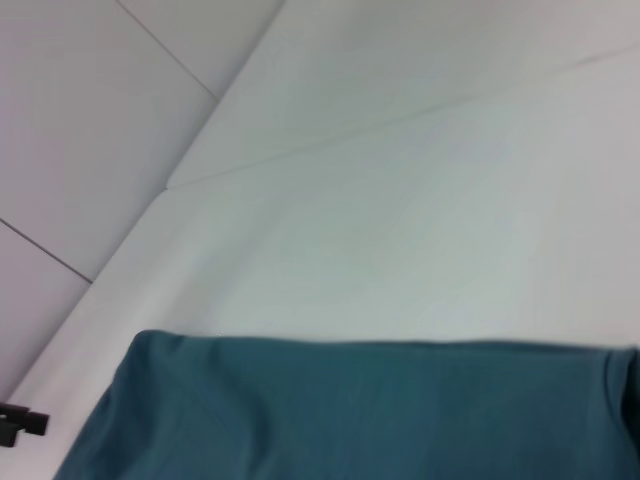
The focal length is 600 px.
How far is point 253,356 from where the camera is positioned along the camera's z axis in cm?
48.6

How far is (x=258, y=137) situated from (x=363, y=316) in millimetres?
446

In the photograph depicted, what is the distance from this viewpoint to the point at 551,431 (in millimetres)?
277

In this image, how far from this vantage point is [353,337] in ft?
1.37

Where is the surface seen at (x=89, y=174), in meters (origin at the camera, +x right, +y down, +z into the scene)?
(-0.360, -0.105, 0.931)

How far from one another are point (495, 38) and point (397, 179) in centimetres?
16.0

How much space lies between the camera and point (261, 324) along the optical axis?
51.1 centimetres

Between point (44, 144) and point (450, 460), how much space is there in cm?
79.2

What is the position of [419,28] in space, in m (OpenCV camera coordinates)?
(0.103, -0.237, 0.671)

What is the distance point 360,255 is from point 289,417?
136 millimetres

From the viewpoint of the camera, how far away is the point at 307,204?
59.1 cm

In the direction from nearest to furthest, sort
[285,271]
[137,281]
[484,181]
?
[484,181]
[285,271]
[137,281]

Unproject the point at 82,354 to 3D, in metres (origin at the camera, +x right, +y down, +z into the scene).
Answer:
(-0.300, 0.137, 0.755)

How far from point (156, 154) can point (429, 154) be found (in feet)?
2.07

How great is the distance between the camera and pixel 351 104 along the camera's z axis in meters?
0.67

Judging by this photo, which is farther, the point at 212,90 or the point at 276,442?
the point at 212,90

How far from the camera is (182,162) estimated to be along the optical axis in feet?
3.26

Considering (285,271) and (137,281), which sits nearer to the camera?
(285,271)

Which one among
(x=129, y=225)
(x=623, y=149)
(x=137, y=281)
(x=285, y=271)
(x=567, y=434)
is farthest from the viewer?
(x=129, y=225)

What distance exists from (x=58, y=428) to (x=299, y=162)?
39.0cm

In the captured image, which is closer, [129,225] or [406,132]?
[406,132]

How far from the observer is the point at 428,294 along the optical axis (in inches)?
15.52

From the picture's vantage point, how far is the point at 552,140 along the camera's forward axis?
40.6 cm
